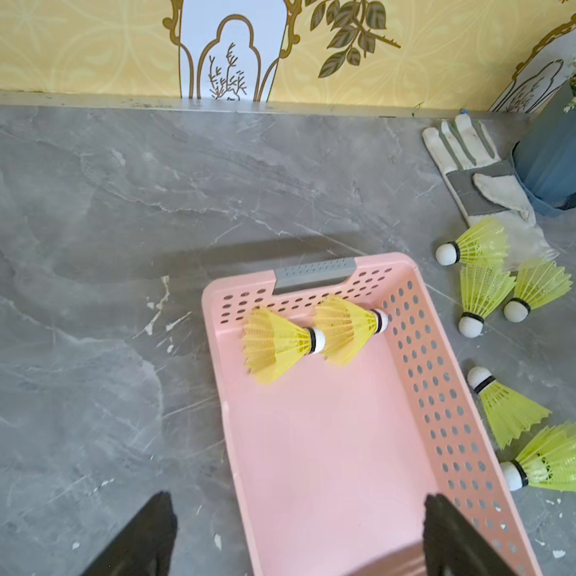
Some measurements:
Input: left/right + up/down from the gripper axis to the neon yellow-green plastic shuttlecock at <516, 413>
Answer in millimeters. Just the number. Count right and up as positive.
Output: 235, -171
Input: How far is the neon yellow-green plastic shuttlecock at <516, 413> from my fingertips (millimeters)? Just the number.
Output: 369
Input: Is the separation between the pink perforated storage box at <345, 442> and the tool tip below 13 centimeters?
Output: No.
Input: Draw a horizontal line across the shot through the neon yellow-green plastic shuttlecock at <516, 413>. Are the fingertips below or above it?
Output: Below.
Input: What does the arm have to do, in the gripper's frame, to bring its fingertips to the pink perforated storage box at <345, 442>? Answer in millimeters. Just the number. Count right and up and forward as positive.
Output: 52, -180, 198
